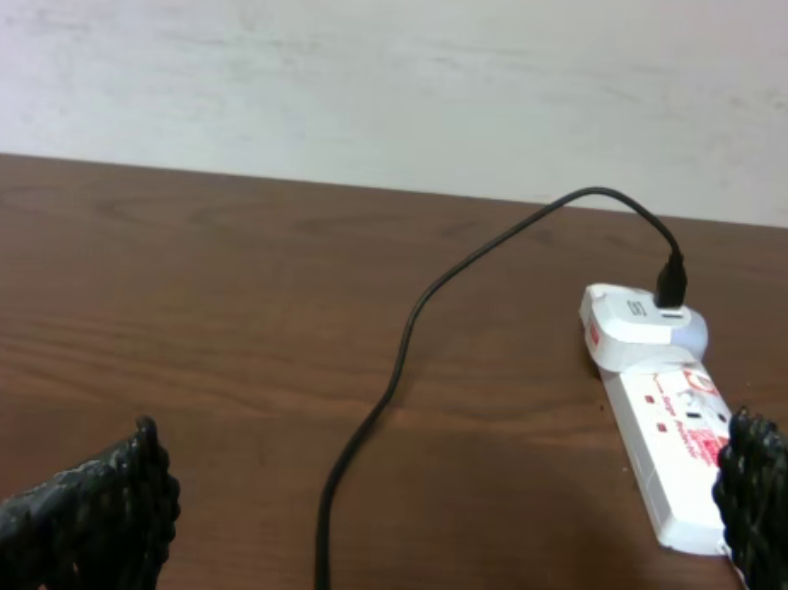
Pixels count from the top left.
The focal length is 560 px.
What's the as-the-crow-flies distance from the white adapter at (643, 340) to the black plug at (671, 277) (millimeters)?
about 44 mm
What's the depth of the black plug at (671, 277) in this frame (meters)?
about 0.339 m
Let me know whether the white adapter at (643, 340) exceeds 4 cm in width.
yes
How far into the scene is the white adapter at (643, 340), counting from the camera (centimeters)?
about 33.1 cm
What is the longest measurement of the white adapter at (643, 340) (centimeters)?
about 15.5 cm
